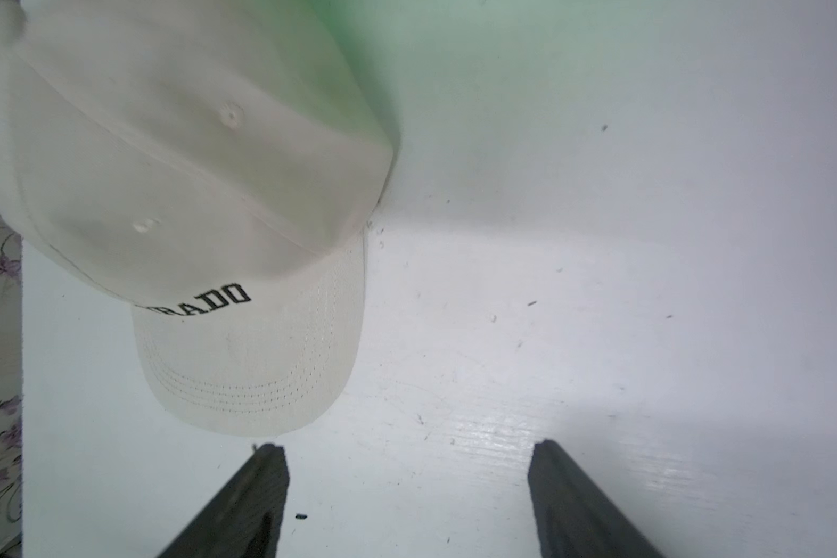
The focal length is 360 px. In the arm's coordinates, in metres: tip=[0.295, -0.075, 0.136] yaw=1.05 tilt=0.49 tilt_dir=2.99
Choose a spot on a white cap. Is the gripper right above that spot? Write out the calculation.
White cap: at (171, 134)
Going straight down, the gripper lands at: (449, 339)
Offset right in the picture ~ -0.086 m
Offset up in the picture ~ 0.090 m
Picture right, in the arm's axes = (cos(yaw), sin(yaw)) = (cos(1.05), sin(1.05)) = (0.498, 0.867)
Picture up, in the arm's axes = (-sin(yaw), cos(yaw)) = (-0.867, 0.498)
Move = offset right * picture right + offset up * picture up = -0.086 * (0.498, 0.867) + 0.090 * (-0.867, 0.498) = (-0.121, -0.030) m
Target = tip + move = (0.295, -0.075) + (-0.121, -0.030) = (0.174, -0.105) m
Distance to move = sqrt((-0.121)**2 + (-0.030)**2) = 0.125 m
Lined up (within 0.02 m)? 0.125 >= 0.02, so no
